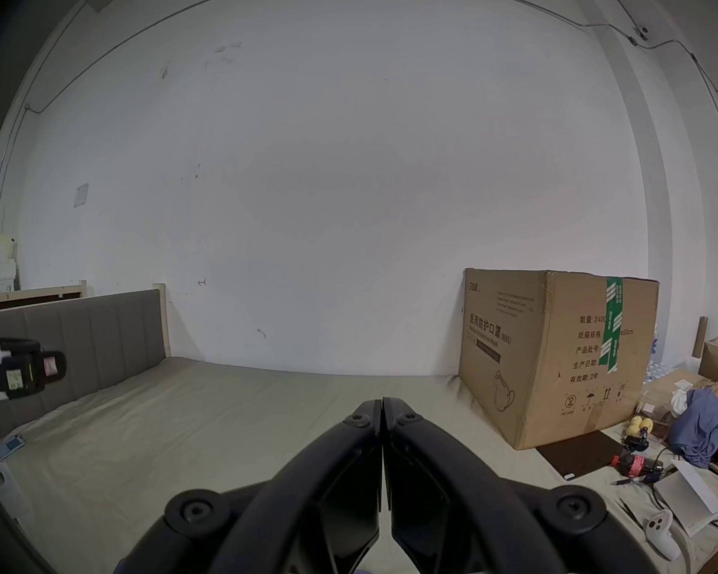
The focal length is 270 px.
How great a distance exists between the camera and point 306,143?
1.117 m

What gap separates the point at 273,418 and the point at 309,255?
2.235ft

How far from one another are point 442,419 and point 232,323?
1.012 meters

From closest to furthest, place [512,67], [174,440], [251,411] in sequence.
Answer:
[174,440] < [251,411] < [512,67]

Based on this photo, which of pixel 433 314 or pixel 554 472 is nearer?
pixel 554 472

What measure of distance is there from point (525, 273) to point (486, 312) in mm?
285

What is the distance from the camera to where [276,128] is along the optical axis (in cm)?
111.8

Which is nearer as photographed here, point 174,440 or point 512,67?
point 174,440

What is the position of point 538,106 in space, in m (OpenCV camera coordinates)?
(0.963, -1.010, 1.010)

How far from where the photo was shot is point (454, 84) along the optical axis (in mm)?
1045

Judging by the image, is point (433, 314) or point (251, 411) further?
point (433, 314)

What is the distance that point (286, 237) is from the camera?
1.152 meters

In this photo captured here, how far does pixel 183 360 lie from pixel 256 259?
0.676 meters

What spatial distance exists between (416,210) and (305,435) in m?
0.965

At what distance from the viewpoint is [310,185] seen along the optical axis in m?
1.130

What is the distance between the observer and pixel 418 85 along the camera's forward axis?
1.061m

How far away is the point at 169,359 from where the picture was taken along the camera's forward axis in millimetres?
1156

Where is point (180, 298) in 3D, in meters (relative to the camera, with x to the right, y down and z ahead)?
(-0.941, 0.062, 1.202)

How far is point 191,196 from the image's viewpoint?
116.3 cm

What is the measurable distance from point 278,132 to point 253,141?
0.135 metres

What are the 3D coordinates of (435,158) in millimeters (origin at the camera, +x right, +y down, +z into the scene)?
(339, -589, 1088)

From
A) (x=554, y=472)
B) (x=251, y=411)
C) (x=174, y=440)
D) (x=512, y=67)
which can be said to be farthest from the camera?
(x=512, y=67)

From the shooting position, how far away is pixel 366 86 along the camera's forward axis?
1.079 meters
